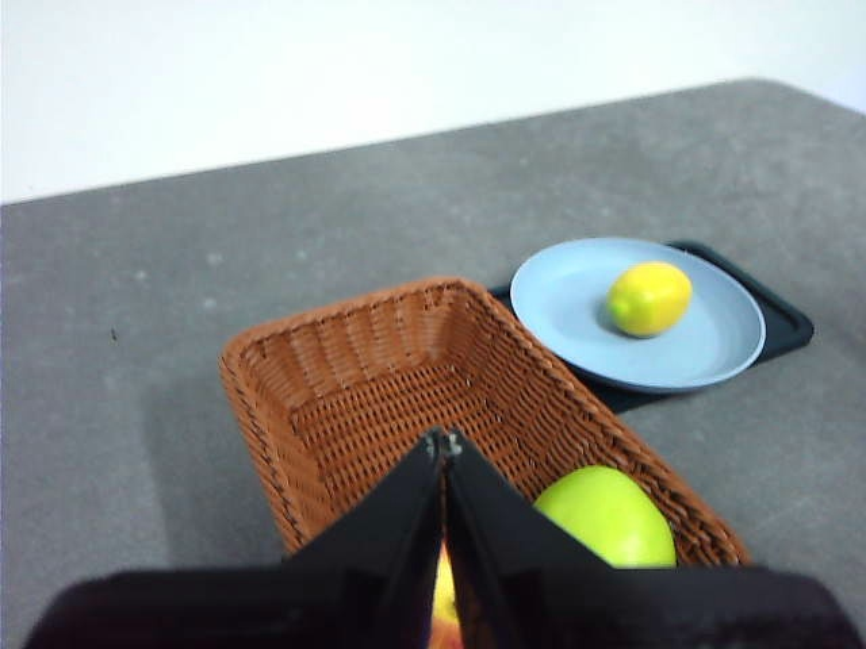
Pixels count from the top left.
Which side edge of the frame is the lemon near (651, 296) farthest from: right or left?
Left
For the lemon to be kept by the crop, which half of the frame should be trimmed off, left or right?
Left
